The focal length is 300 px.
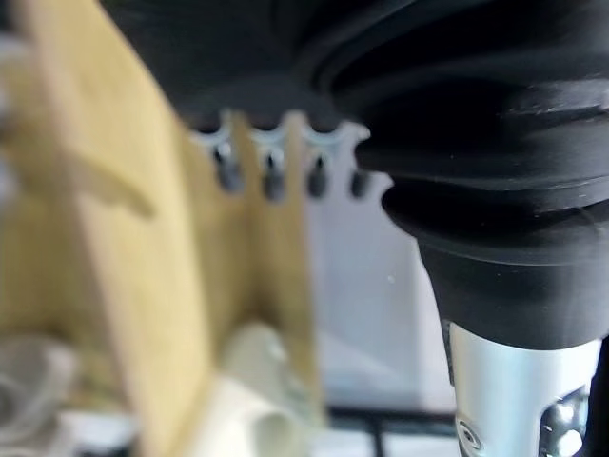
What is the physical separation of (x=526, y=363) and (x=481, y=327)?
1.6 cm

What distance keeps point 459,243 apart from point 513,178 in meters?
0.02

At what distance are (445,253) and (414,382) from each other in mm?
688

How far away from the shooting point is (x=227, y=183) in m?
0.16

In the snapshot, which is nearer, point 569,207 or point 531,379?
point 569,207

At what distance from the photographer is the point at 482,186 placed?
0.06 metres

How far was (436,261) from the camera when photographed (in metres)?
0.09

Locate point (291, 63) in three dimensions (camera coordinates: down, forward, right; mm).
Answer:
(-43, 71, -5)

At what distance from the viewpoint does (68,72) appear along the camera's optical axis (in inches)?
7.31

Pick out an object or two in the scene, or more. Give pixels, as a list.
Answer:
- cream slipper (249, 381)

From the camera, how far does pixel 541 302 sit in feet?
0.26

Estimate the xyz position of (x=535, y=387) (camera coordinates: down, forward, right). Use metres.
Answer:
(0.044, 0.092, 0.069)

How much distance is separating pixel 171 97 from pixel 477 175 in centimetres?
8.8

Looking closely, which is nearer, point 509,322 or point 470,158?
point 470,158

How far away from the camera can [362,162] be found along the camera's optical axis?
0.08 metres

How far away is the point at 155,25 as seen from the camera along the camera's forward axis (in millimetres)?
69

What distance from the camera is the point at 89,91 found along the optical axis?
19.8cm
